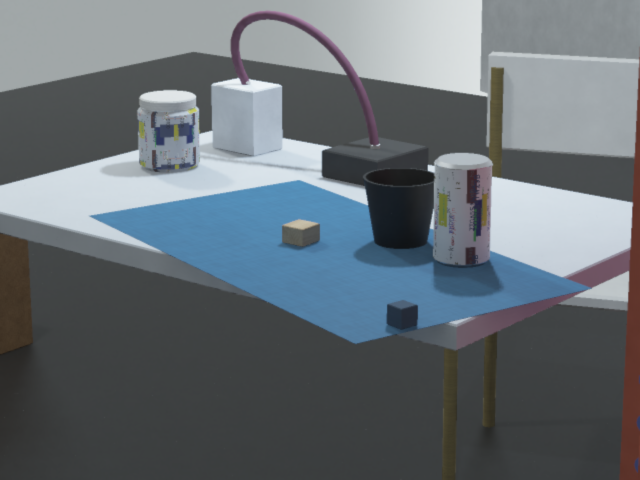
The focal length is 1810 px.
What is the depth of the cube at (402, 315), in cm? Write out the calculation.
Physical size: about 3.1 cm
Opposite edges: (387, 315), (417, 315)
Size in pixels = 417 - 387 = 30 px
Depth = focal length * physical size / size in pixels = 1810 * 3.1 / 30 = 187.0 cm
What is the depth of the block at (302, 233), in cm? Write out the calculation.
Physical size: about 4.5 cm
Opposite edges: (282, 233), (319, 233)
Size in pixels = 319 - 282 = 37 px
Depth = focal length * physical size / size in pixels = 1810 * 4.5 / 37 = 220.1 cm
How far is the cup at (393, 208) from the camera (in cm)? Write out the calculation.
Physical size: about 7.6 cm
Opposite edges: (369, 208), (433, 208)
Size in pixels = 433 - 369 = 64 px
Depth = focal length * physical size / size in pixels = 1810 * 7.6 / 64 = 214.9 cm
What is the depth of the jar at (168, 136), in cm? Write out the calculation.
Physical size: about 11.5 cm
Opposite edges: (167, 91), (169, 172)
Size in pixels = sqrt((169 - 167)^2 + (172 - 91)^2) = 81 px
Depth = focal length * physical size / size in pixels = 1810 * 11.5 / 81 = 257.0 cm
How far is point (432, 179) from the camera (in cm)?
218.6
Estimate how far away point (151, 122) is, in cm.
250.2
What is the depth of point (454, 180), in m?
2.06
